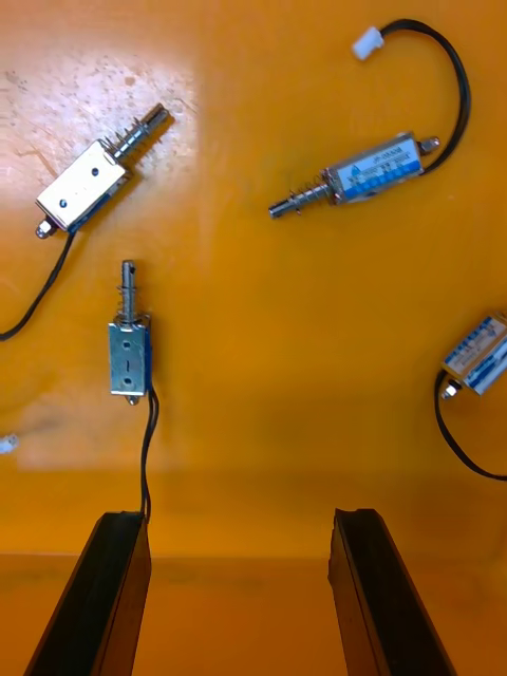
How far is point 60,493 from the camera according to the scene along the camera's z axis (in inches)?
7.68

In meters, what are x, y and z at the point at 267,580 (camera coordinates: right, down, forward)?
(0.012, 0.125, 0.203)

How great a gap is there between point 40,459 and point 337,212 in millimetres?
168

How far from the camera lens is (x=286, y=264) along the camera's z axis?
162 mm

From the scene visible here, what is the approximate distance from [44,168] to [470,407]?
0.199 m

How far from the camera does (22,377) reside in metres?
0.175

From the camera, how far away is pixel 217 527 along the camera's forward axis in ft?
0.666

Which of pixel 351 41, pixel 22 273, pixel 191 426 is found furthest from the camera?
pixel 191 426

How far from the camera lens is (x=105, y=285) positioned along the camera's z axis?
6.41 inches

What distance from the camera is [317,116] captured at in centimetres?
14.5

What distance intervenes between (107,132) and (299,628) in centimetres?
21.8

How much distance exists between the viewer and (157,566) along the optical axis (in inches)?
8.08

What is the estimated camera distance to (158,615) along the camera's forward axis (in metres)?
0.184

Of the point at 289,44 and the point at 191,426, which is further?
the point at 191,426

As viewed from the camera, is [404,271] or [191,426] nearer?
[404,271]

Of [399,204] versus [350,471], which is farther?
[350,471]

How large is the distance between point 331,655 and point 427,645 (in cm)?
13.5

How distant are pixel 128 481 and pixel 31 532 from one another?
0.197ft

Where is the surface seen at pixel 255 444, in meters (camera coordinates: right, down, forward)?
(0.005, 0.053, 0.188)

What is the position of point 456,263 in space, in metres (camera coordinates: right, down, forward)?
(0.084, -0.025, 0.162)

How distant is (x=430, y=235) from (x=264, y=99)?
0.079 metres

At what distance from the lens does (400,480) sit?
19.5 cm

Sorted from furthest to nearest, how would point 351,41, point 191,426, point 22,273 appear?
point 191,426 > point 22,273 > point 351,41
